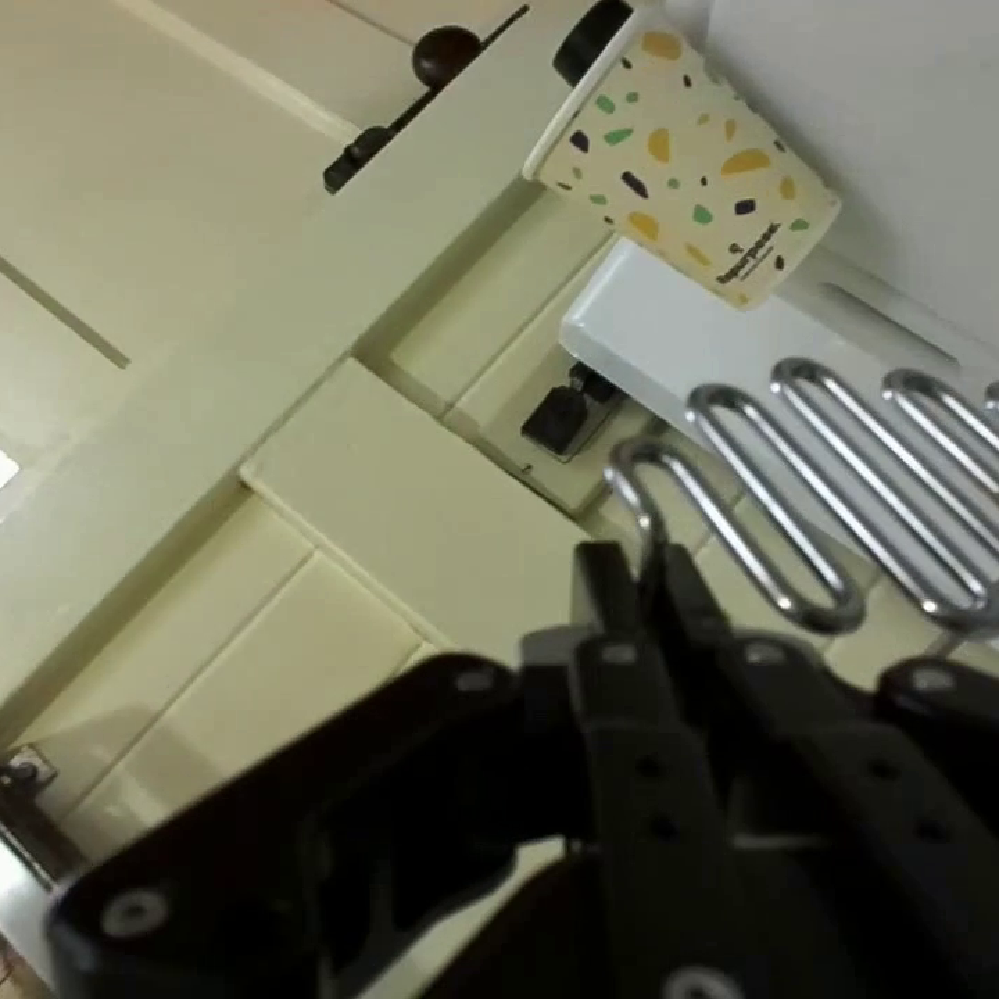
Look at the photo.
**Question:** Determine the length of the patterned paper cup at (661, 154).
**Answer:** 4.5 in

